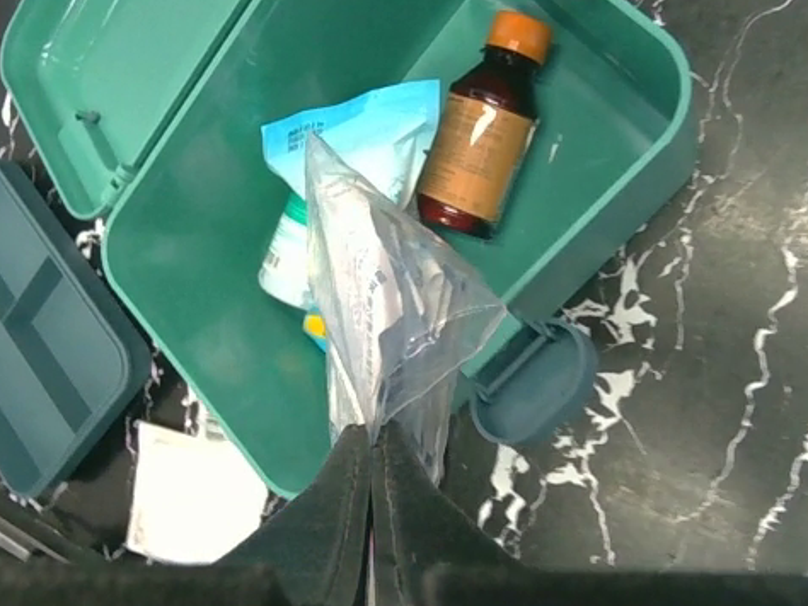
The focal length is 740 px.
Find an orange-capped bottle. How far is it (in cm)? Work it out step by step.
Position in the image: (488, 118)
Edges: (452, 229), (522, 14)
Apparent span = √((522 - 452)² + (229 - 14)²) = 226 px
Physical span ≈ 9.9 cm
Distance = focal length × physical span / apparent span = 740 × 9.9 / 226 = 32.4 cm
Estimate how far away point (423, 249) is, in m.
0.15
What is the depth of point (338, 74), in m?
0.35
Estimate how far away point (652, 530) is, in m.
0.35
